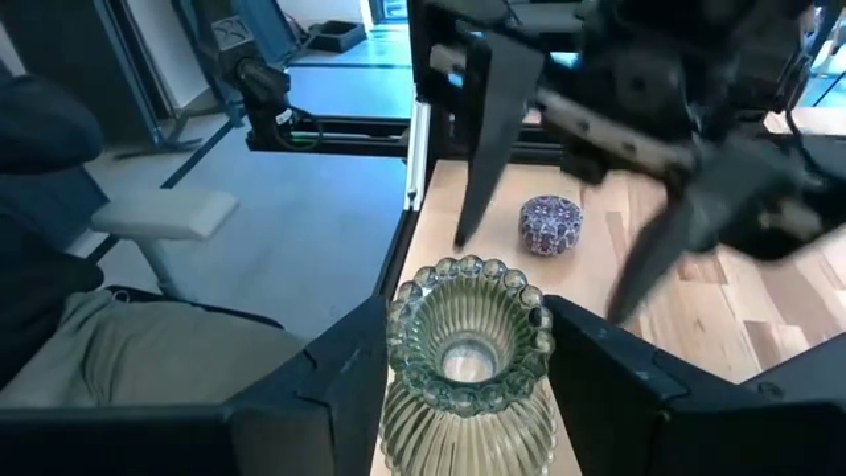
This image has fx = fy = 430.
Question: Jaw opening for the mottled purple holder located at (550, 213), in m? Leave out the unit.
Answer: 0.059

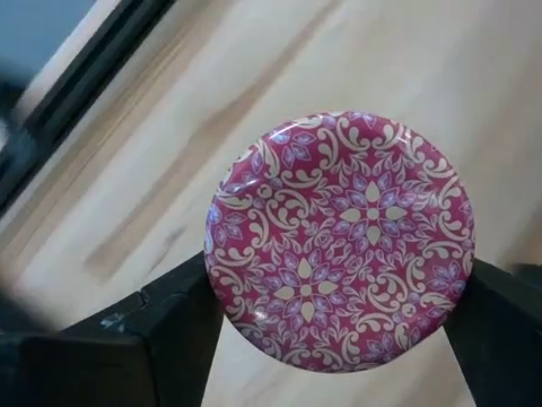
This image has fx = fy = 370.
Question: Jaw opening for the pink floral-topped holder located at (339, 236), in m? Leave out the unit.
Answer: 0.057

